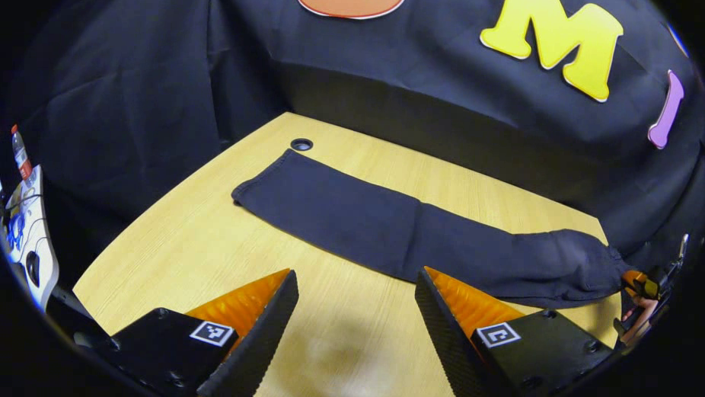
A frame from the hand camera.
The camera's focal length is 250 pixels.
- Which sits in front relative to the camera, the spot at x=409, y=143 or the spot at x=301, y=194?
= spot at x=301, y=194
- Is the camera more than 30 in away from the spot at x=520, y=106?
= no
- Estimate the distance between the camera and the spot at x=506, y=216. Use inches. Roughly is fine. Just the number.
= 19
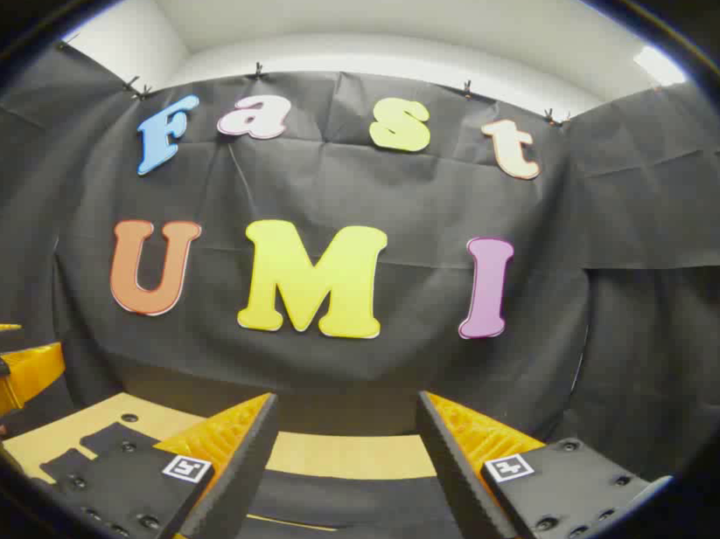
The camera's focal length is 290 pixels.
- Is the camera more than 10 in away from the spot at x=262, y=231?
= yes
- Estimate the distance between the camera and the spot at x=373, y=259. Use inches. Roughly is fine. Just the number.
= 28
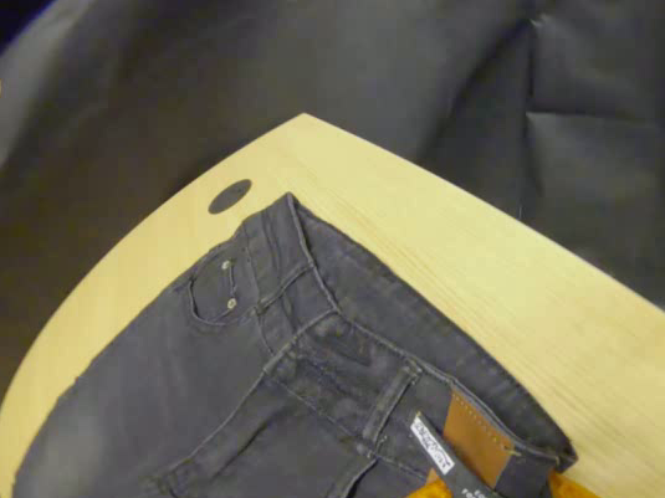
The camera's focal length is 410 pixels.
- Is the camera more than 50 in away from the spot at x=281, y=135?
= no
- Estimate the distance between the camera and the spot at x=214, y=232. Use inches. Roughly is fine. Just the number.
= 15
